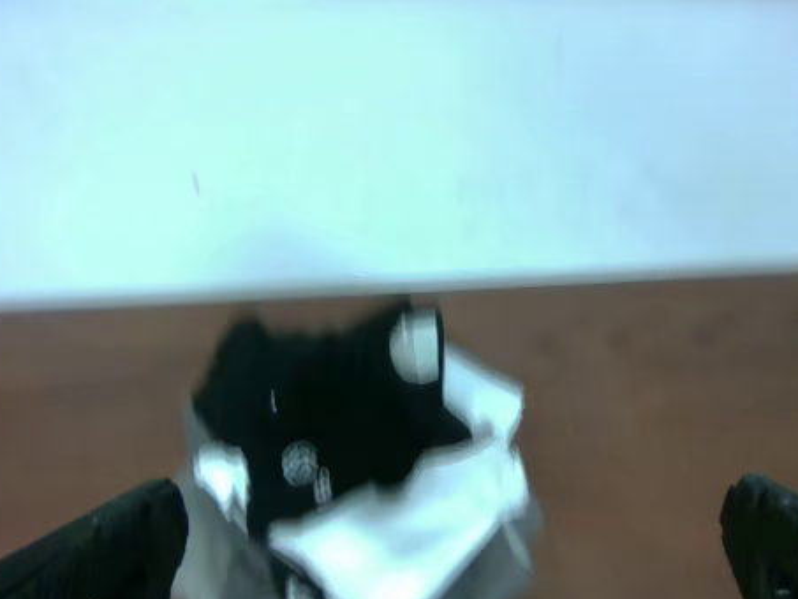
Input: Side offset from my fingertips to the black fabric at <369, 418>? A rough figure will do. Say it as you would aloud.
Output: Left six centimetres
